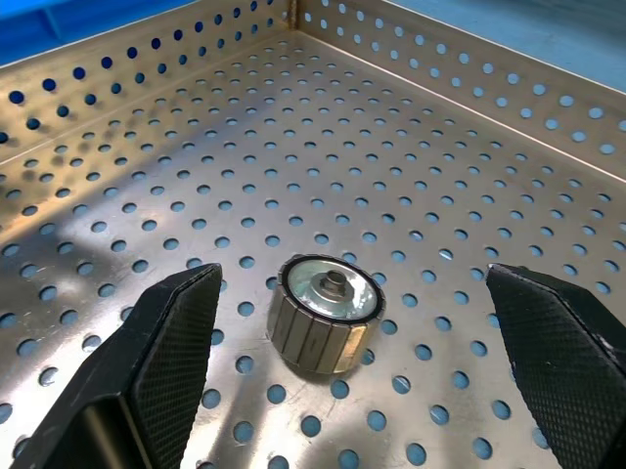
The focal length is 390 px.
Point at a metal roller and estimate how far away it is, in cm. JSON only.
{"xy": [327, 307], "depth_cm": 11.8}
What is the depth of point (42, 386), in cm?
12.5
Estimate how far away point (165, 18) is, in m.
0.212
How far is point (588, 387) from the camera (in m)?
0.064
